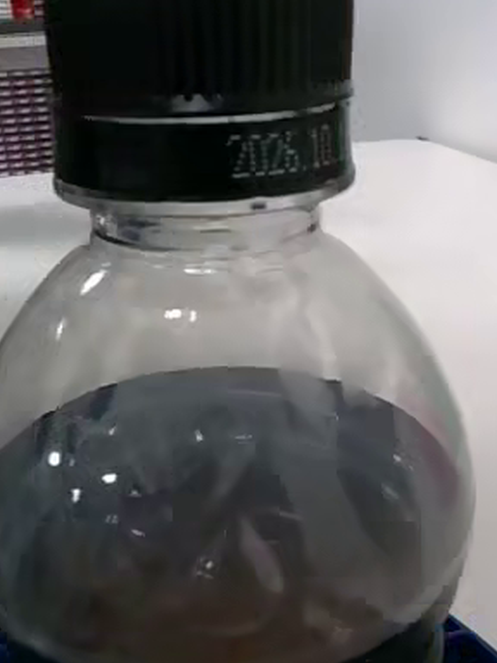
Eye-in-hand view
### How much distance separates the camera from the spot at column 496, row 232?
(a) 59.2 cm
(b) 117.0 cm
a

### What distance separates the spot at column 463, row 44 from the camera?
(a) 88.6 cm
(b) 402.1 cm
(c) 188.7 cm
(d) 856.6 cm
a

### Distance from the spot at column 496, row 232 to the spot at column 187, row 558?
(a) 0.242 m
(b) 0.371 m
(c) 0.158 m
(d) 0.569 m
d

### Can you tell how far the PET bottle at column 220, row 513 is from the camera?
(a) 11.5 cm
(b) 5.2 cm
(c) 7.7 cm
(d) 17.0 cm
c

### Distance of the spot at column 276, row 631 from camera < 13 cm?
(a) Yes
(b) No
a

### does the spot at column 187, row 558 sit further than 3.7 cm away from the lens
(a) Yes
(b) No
a

